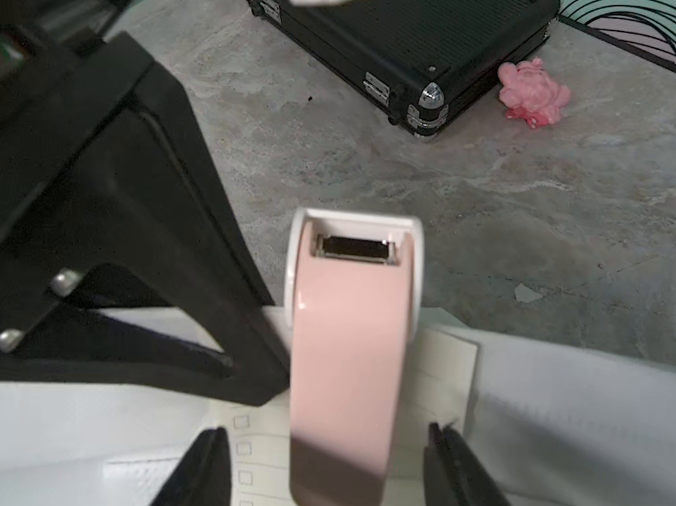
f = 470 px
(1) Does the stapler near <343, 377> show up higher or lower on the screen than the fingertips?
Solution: Higher.
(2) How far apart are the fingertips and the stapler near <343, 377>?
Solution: 16 mm.
